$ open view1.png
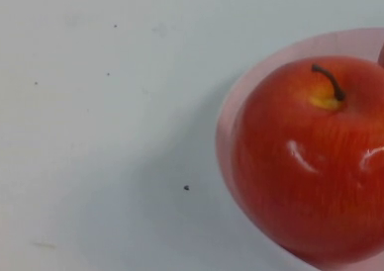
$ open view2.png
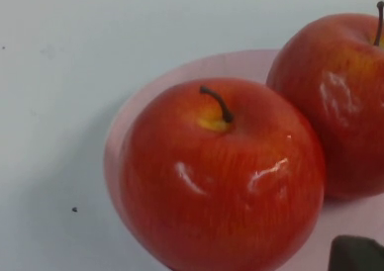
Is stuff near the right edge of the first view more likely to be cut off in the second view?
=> no
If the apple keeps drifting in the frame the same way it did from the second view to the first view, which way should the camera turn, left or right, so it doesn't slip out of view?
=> right
